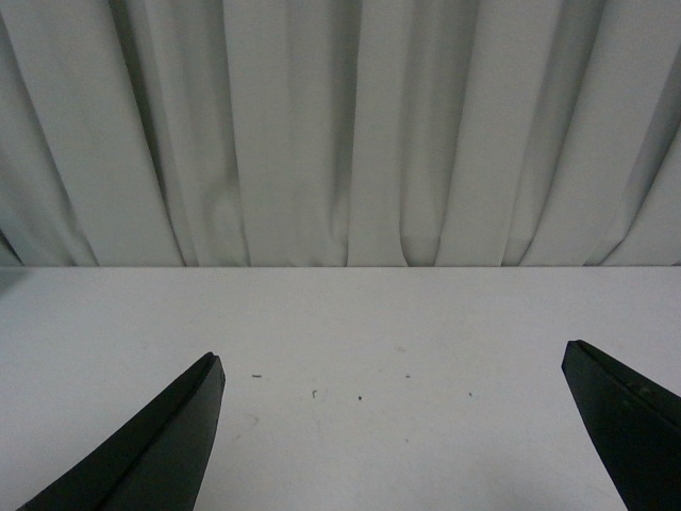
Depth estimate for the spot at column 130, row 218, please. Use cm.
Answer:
approximately 55.4 centimeters
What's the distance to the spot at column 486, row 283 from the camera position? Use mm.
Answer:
approximately 595 millimeters
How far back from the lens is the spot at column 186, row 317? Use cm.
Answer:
approximately 52.8 centimeters
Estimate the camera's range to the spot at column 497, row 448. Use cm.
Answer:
approximately 36.8 centimeters
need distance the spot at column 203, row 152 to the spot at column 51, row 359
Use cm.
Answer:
approximately 29.1 centimeters
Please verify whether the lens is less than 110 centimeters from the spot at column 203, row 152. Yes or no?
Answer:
yes
